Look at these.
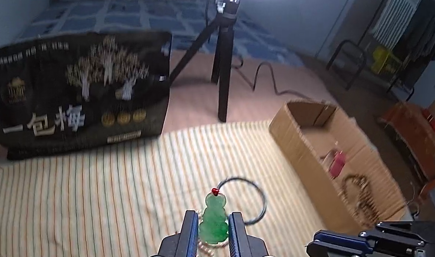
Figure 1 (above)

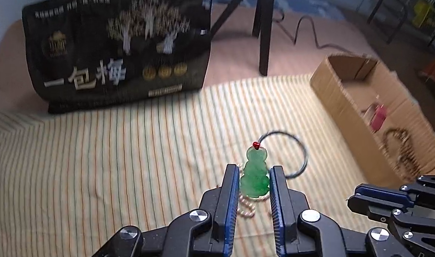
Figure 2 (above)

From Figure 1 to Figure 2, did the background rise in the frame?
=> yes
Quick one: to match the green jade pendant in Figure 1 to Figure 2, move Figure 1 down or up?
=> up
